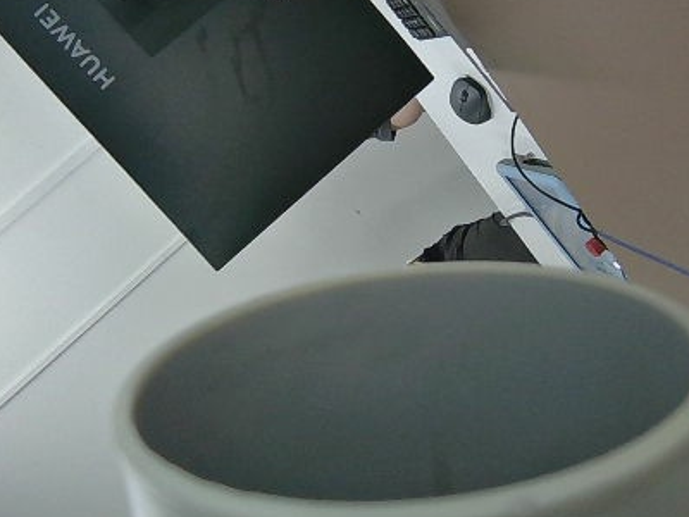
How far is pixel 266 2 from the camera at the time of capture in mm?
835

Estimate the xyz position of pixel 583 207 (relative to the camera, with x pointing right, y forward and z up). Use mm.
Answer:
(271, 894, 58)

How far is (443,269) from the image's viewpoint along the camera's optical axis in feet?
0.484

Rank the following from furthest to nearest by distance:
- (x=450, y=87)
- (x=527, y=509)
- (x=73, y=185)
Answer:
(x=73, y=185) → (x=450, y=87) → (x=527, y=509)

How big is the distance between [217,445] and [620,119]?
0.589m

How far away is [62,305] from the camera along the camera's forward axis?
267.1 centimetres

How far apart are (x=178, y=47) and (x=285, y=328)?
0.735 m

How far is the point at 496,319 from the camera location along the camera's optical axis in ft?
0.477

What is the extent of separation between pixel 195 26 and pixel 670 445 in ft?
2.623

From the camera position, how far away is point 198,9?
2.714 ft

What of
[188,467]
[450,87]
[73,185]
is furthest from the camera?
[73,185]

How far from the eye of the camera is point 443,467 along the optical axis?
0.493 feet

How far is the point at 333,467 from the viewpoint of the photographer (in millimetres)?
150

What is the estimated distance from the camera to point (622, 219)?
2.712 ft

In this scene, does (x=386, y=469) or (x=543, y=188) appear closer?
(x=386, y=469)

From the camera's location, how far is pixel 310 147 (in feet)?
2.758

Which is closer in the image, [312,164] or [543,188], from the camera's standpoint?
[312,164]

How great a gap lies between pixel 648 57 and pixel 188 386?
0.498 meters

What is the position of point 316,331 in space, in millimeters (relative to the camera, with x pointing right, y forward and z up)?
(-5, 148, -13)

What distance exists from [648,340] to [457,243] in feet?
6.657

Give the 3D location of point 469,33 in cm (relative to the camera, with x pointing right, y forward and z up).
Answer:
(12.4, 77.3, 22.3)

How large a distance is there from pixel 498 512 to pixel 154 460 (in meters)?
0.045
